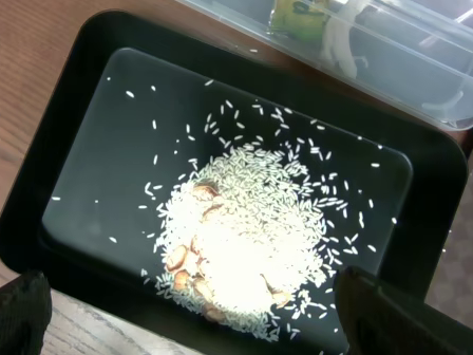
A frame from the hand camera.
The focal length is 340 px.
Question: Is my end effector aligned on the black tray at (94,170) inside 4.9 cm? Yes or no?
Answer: No.

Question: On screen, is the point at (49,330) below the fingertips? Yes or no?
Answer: Yes.

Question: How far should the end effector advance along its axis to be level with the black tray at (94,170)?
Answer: 16.3 cm.

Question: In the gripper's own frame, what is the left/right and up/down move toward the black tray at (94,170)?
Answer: Left: 7.2 cm and down: 4.7 cm.

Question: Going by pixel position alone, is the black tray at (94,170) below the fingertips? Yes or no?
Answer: No.

